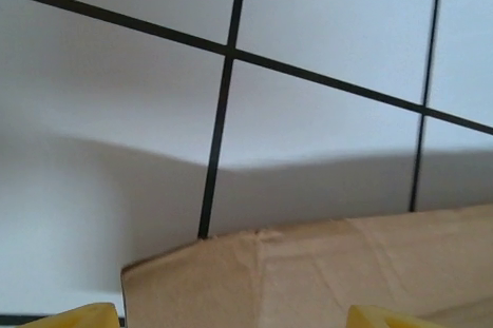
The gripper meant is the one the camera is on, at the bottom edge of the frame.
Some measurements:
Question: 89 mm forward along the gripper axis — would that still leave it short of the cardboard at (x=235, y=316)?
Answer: no

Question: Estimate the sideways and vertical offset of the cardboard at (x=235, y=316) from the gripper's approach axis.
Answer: right 2 mm, then down 39 mm

